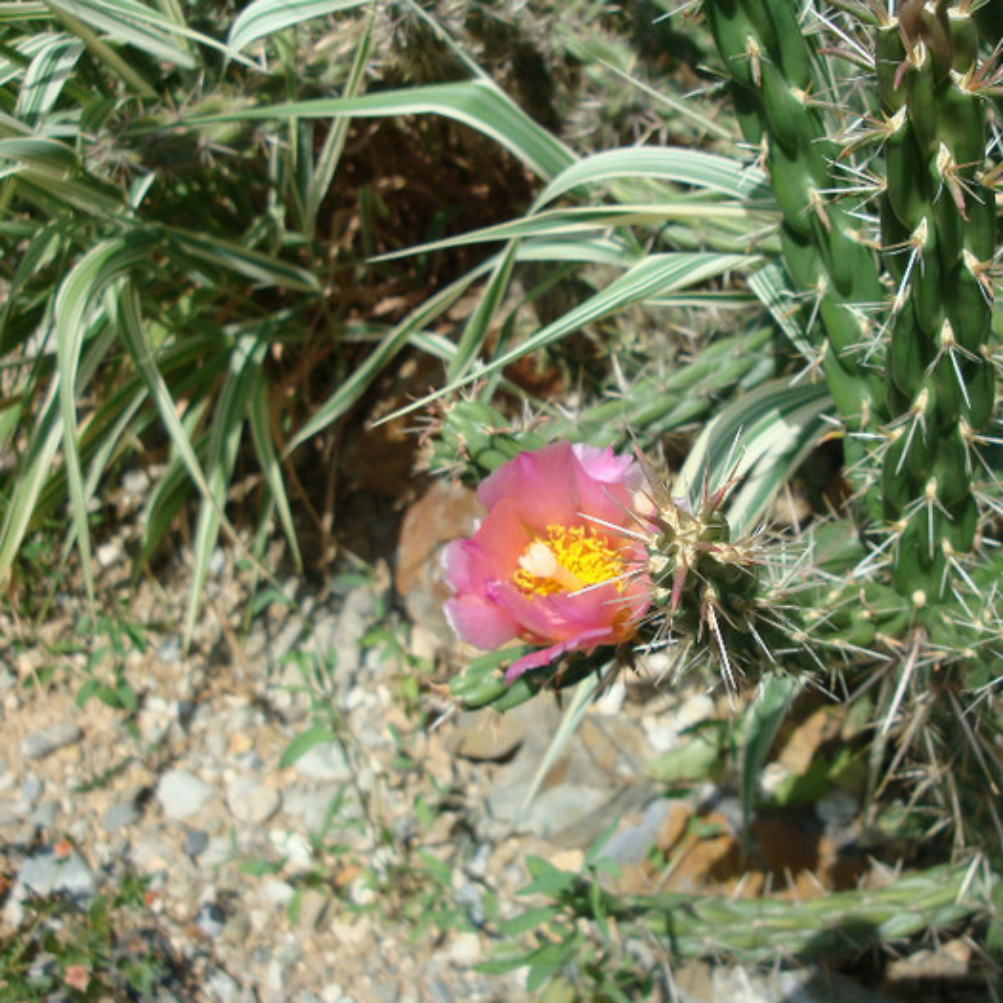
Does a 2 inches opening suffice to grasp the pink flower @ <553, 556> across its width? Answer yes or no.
No.
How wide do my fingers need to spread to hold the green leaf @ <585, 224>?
0.3 inches.
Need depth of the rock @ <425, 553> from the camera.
24.1 inches.
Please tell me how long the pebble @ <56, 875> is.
1.1 inches.
